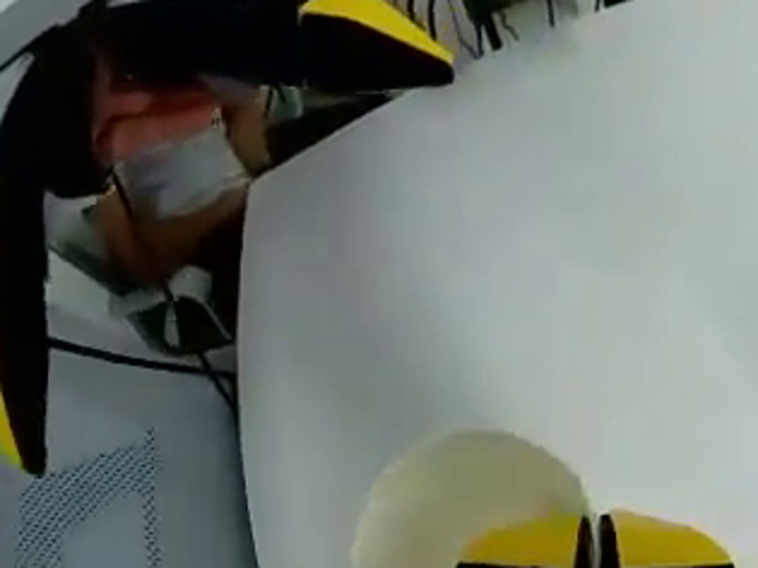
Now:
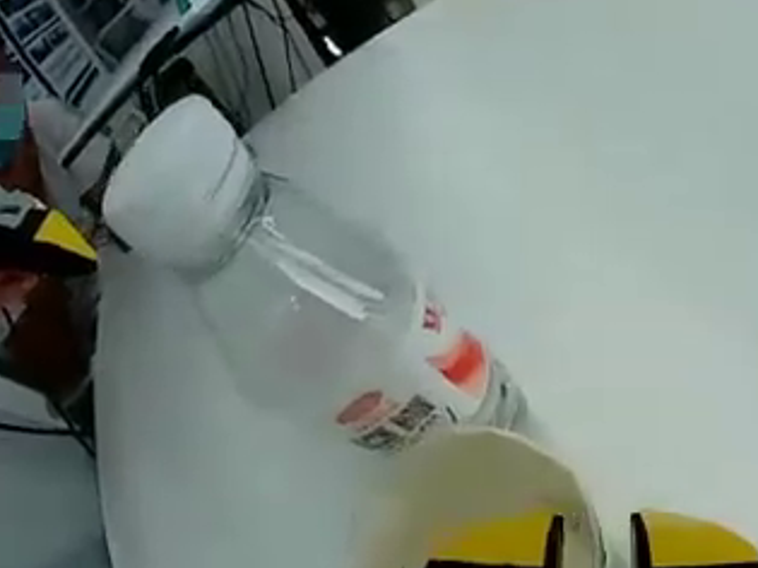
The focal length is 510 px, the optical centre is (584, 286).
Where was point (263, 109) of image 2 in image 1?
hidden
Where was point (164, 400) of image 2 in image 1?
[406, 358]
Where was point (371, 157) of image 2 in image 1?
[735, 120]
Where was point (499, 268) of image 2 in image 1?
out of view
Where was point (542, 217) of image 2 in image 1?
out of view
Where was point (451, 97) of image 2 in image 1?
out of view
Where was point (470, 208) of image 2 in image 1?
out of view
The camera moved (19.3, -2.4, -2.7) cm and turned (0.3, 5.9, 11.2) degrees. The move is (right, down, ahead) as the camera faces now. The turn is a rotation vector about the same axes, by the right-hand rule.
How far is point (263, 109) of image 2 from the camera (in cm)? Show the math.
Match in image 1: hidden, so can't triangulate
Estimated depth ≈ 144.6 cm
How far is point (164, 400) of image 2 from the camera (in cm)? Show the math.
Match in image 1: (406, 358)
Lens distortion: too large to triangulate
Estimated depth ≈ 26.5 cm
